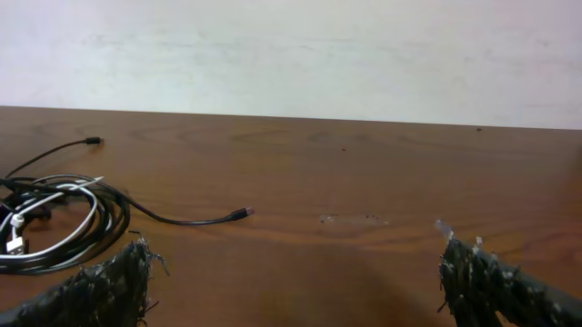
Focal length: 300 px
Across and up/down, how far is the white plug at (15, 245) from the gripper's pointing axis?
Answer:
The gripper should go 27.8 cm to the left and 12.9 cm down.
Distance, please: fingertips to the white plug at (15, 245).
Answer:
34.6 cm away.
